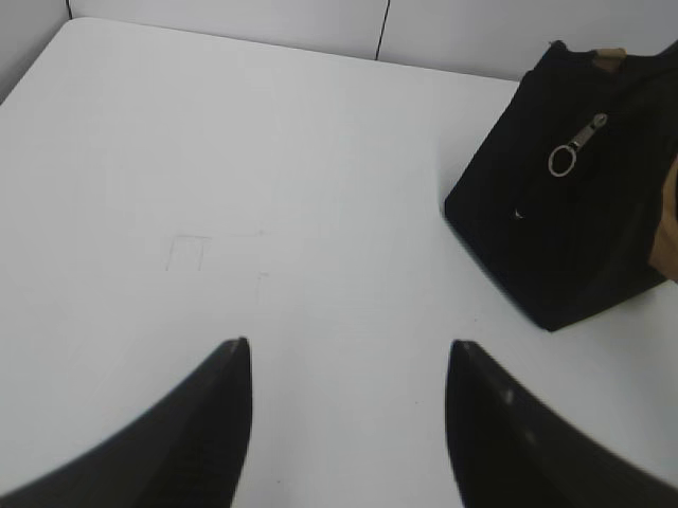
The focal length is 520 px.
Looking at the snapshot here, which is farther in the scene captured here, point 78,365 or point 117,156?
point 117,156

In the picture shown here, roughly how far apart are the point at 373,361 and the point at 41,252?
268 millimetres

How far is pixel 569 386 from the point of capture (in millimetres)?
372

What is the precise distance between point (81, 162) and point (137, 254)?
13.1 cm

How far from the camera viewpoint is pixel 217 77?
0.603 m

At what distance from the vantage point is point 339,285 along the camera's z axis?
0.413 m

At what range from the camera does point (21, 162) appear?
472 mm

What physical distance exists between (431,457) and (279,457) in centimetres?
9.5

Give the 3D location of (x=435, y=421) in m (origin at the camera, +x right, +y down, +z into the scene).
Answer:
(0.062, 0.121, 0.345)

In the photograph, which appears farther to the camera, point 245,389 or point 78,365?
point 78,365

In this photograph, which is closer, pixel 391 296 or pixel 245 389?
pixel 245 389

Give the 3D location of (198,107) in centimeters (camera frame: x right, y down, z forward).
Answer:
(-15.3, -14.1, 55.8)

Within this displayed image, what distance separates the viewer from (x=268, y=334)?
376 millimetres

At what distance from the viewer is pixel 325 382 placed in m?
0.356

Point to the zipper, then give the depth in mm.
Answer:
[572,150], 334 mm

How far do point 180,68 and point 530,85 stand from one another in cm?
42.0

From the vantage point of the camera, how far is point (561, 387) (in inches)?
14.62

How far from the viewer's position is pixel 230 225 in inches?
17.52
